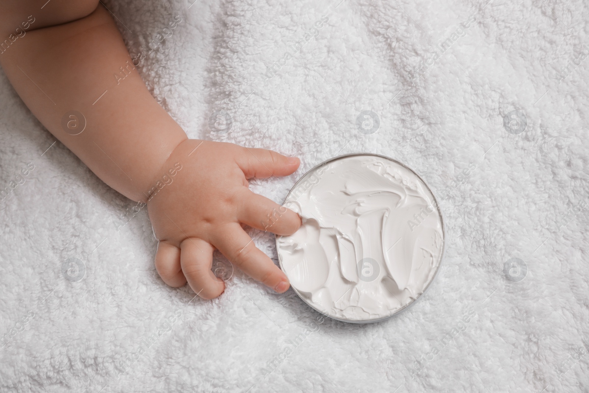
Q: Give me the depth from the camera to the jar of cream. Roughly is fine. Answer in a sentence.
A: I'd say 246 mm.
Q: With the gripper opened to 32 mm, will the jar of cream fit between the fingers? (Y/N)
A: N
